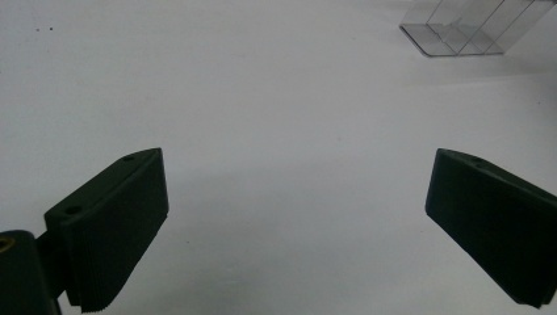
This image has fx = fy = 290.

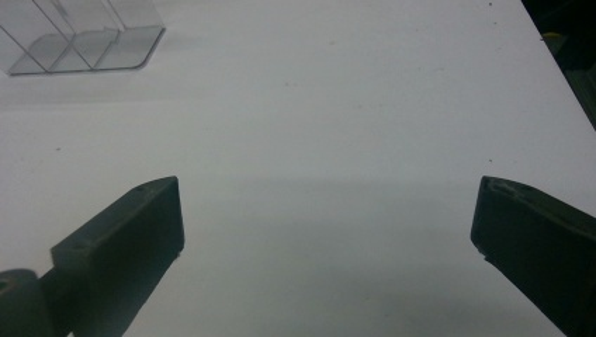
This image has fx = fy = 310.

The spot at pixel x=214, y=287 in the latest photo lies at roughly 0.138 metres from the camera.
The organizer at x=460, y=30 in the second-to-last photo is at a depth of 0.282 metres.
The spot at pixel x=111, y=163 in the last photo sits 0.188 metres from the camera.
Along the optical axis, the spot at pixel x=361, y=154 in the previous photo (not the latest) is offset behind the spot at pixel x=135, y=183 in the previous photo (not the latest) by 0.130 metres.
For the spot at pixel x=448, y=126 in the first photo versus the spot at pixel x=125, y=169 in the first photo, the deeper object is the spot at pixel x=448, y=126 in the first photo.
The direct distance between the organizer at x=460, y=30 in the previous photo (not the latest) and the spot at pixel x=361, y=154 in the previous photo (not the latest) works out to 0.191 metres.
